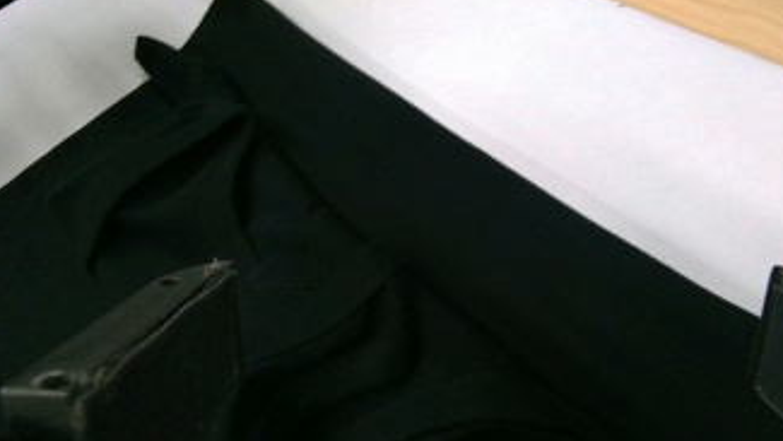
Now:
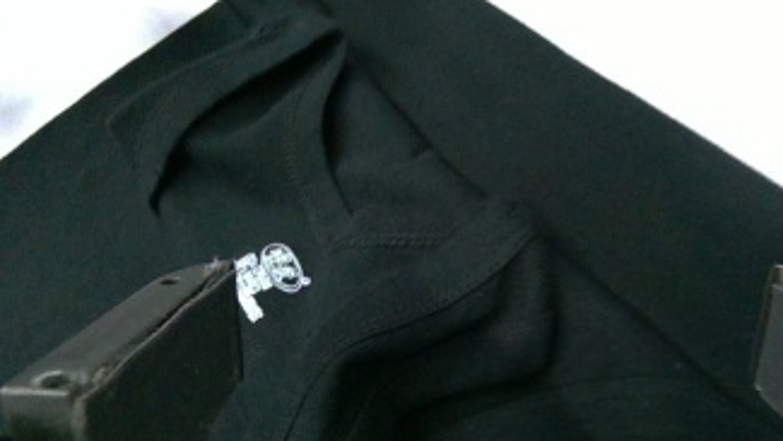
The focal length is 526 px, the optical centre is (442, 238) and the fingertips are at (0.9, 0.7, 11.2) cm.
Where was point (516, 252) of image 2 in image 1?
[379, 286]
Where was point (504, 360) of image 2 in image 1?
[376, 370]
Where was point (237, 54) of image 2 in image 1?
[160, 134]
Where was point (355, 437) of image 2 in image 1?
out of view
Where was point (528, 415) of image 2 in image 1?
[397, 411]
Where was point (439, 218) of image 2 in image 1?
[323, 262]
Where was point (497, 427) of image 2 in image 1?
[375, 424]
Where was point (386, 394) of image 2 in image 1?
[282, 406]
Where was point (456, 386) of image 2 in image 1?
[340, 394]
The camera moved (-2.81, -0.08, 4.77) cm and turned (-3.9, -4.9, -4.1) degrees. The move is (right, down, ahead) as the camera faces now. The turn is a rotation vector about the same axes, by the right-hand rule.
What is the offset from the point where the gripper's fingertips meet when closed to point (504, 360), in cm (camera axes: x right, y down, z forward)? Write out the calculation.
Same point in image 1: (376, 370)
Lens distortion: small
With the camera's turn undone = (376, 370) rotated by (3.9, 4.9, 4.1) degrees = (414, 328)
Disparity in x = 414 - 504 = -90 px
Pixels from centre = 414 - 442 = -28 px
Depth = (focal length * move right - pixels from centre * move ahead) / disparity = (526 * (-2.81) - (-28) * 4.77) / (-90) = (-1478.06 - (-133.56)) / (-90) = -1344.5 / (-90) = 14.9 cm
Right of the camera = (x - centre x) * depth / focal length = (504 - 442) * 14.9 / 526 = 1.8 cm
Down from the camera = (y - centre y) * depth / focal length = (360 - 238) * 14.9 / 526 = 3.5 cm
Offset = (right, down, depth) - fingertips = (1.8, 3.5, 14.9) - (0.9, 0.7, 11.2) = (0.9, 2.8, 3.7) cm
Between the fingers? no
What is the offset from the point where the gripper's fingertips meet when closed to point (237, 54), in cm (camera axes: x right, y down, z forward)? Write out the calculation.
Same point in image 1: (160, 134)
Lens distortion: small
With the camera's turn undone = (160, 134) rotated by (3.9, 4.9, 4.1) degrees = (220, 83)
Disparity in y = 83 - 54 = 29 px
Pixels from centre = 83 - 238 = -155 px
Depth = (focal length * move down - pixels from centre * move ahead) / disparity = (526 * (-0.08) - (-155) * 4.77) / 29 = (-42.08 - (-739.35)) / 29 = 697.27 / 29 = 24.0 cm
Right of the camera = (x - centre x) * depth / focal length = (237 - 442) * 24.0 / 526 = -9.4 cm
Down from the camera = (y - centre y) * depth / focal length = (54 - 238) * 24.0 / 526 = -8.4 cm
Offset = (right, down, depth) - fingertips = (-9.4, -8.4, 24.0) - (0.9, 0.7, 11.2) = (-10.3, -9.1, 12.8) cm
Between the fingers? no
